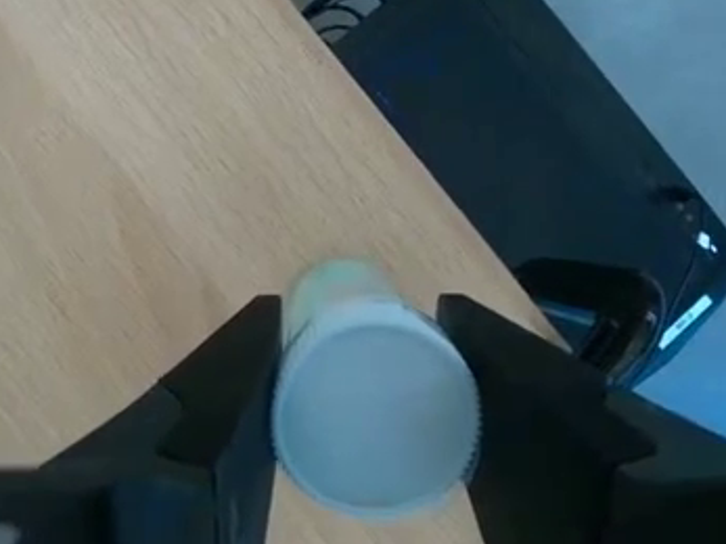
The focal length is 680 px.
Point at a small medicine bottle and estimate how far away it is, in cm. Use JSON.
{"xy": [373, 406], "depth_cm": 8.3}
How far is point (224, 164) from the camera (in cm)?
14.4
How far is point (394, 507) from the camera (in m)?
0.084
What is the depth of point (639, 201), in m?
0.674
